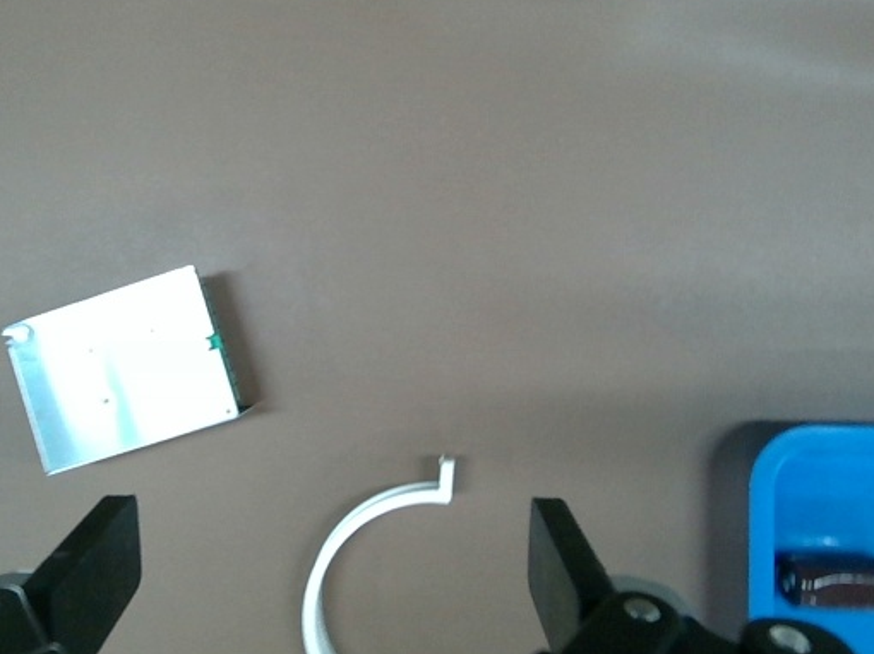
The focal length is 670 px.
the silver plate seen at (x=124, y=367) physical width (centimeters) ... 13
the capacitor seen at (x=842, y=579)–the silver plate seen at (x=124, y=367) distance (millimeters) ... 450
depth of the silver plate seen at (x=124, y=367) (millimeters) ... 412
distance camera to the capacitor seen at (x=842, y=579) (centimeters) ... 39
